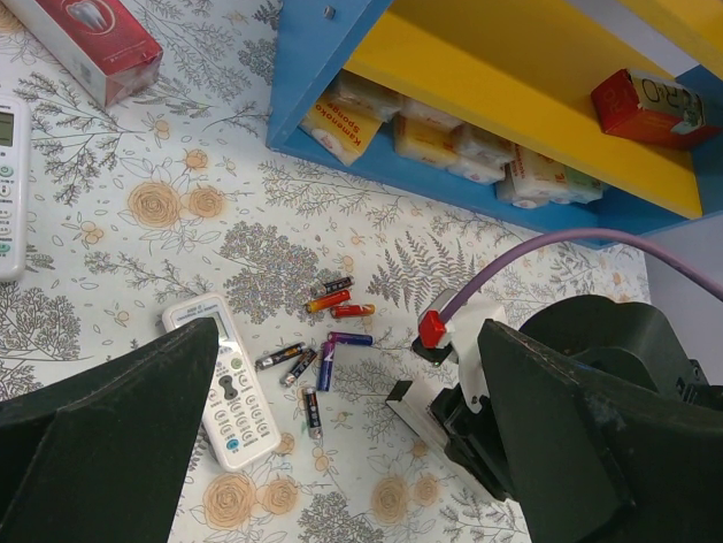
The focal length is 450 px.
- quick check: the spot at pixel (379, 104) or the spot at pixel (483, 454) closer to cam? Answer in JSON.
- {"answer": "spot at pixel (483, 454)"}
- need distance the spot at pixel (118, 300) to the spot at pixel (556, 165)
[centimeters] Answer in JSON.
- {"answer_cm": 48.7}
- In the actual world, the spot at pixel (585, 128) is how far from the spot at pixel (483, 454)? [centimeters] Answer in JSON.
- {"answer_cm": 33.2}
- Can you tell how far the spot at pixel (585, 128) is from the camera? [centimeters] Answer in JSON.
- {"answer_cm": 45.0}
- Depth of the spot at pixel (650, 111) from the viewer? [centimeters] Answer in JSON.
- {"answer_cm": 43.9}
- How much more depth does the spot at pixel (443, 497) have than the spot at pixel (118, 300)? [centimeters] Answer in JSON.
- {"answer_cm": 10.3}
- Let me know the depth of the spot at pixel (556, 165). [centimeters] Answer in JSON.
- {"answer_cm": 54.0}
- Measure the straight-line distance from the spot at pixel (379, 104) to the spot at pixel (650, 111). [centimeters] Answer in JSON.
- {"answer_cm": 26.2}
